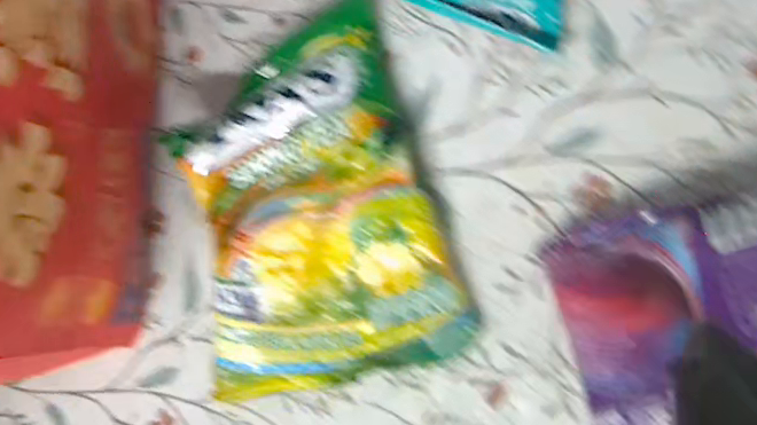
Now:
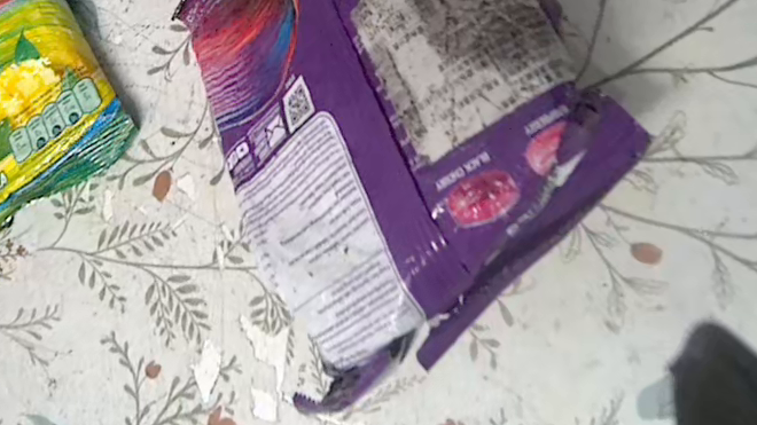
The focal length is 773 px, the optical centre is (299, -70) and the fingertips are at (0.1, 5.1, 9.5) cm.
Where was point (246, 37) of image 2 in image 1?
[634, 320]
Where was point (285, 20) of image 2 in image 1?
[681, 325]
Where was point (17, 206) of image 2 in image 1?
[366, 366]
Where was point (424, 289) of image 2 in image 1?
out of view
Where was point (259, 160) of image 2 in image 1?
out of view
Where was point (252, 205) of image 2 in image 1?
out of view
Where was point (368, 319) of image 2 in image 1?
out of view
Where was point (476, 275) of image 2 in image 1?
out of view
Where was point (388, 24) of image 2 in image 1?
out of view
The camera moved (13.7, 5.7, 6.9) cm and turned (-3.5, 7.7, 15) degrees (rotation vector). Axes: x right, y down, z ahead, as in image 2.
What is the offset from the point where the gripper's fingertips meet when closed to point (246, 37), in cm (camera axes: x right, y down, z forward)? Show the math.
Same point in image 1: (634, 320)
Lens distortion: small
With the camera's turn undone = (634, 320) rotated by (3.5, -7.7, -15) degrees = (586, 166)
Shift in x = 586 - 246 = 340 px
Pixels from centre = 586 - 299 = 287 px
Depth = (focal length * move right - pixels from centre * move ahead) / shift = (773 * 13.7 - 287 * 6.9) / 340 = (10590.1 - 1980.3) / 340 = 8609.8 / 340 = 25.3 cm
Right of the camera ≈ -1.8 cm
Down from the camera ≈ 3.3 cm
Offset = (right, down, depth) - fingertips = (-1.8, 3.3, 25.3) - (0.1, 5.1, 9.5) = (-1.9, -1.8, 15.8) cm
Between the fingers? no
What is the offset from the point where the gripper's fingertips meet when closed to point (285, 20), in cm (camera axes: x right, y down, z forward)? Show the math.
Same point in image 1: (681, 325)
Lens distortion: small
With the camera's turn undone = (681, 325) rotated by (3.5, -7.7, -15) degrees = (627, 157)
Shift in x = 627 - 285 = 342 px
Pixels from centre = 627 - 299 = 328 px
Depth = (focal length * move right - pixels from centre * move ahead) / shift = (773 * 13.7 - 328 * 6.9) / 342 = (10590.1 - 2263.2) / 342 = 8326.9 / 342 = 24.3 cm
Right of the camera ≈ -0.5 cm
Down from the camera ≈ 2.6 cm
Offset = (right, down, depth) - fingertips = (-0.5, 2.6, 24.3) - (0.1, 5.1, 9.5) = (-0.6, -2.5, 14.8) cm
Between the fingers? no
